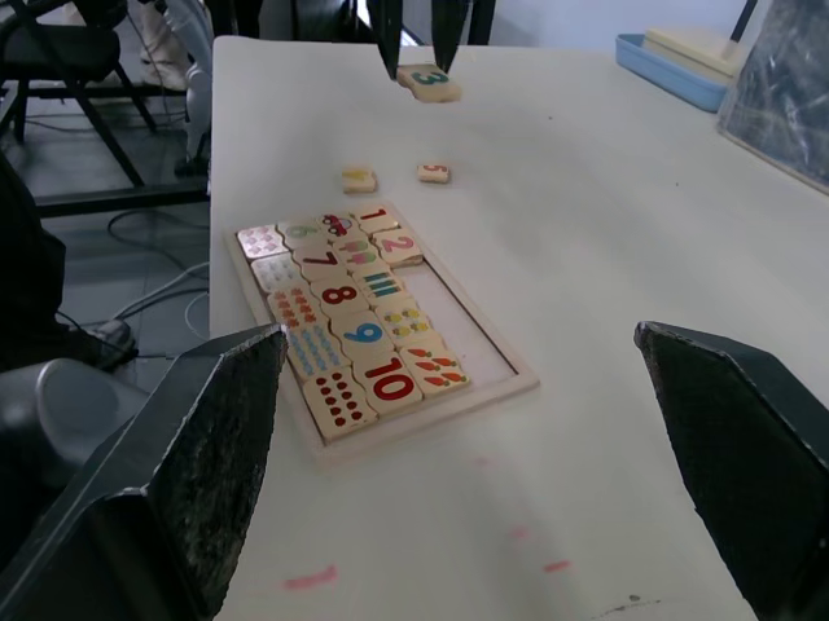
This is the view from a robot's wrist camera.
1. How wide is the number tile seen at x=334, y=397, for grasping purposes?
2.8cm
